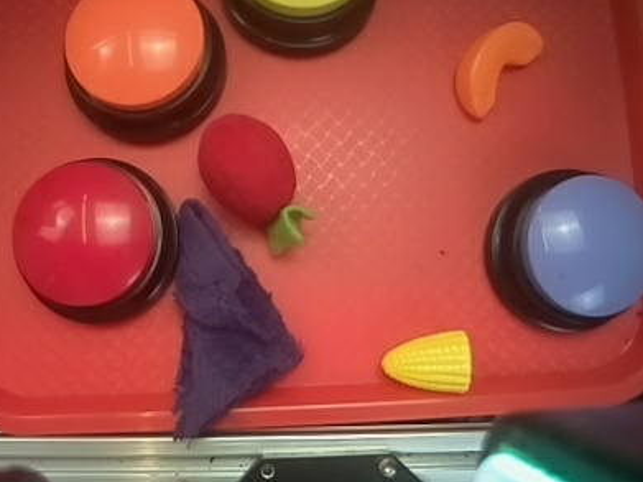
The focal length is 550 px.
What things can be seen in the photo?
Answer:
Push buttons, toy food pieces, a cloth, a tray
Estimate depth: the orange button seen at <135, 41>. No need to be exact.
Answer:
274 mm.
Give me the depth of the point at <620, 15>. No need to be exact.
Answer:
332 mm.
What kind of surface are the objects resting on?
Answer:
They are resting on a red tray with a textured surface and a raised rim.
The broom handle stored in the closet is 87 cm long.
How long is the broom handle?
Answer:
The broom handle is 87 cm long.
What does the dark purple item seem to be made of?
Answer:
It seems to be made of soft fabric with frayed edges.
